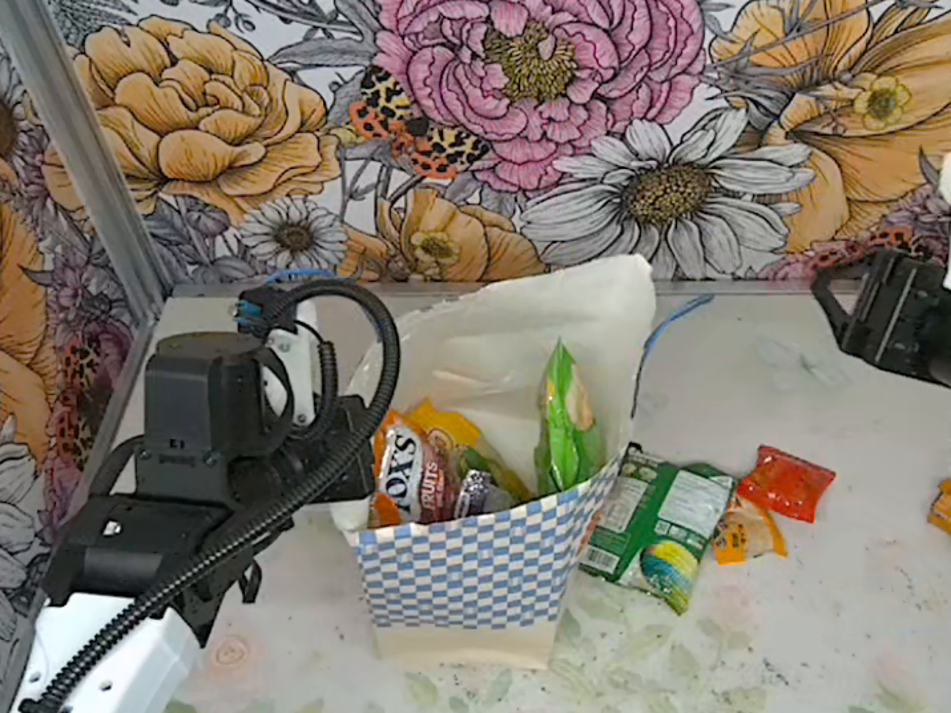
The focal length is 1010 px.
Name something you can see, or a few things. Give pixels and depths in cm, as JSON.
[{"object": "green Lays chips bag", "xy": [567, 451], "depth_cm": 84.4}, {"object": "blue checkered paper bag", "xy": [492, 588], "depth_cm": 78.1}, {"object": "red snack packet", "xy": [781, 483], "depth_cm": 101.5}, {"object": "green white snack packet", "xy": [653, 524], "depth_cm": 98.6}, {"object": "yellow orange snack bag", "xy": [440, 434], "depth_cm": 96.4}, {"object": "purple candy packet", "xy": [478, 495], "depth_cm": 85.7}]
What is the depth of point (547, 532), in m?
0.74
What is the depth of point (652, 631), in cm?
95.1
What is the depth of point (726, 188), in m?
1.16
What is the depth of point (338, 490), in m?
0.67
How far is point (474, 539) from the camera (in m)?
0.72
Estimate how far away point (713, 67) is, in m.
1.04
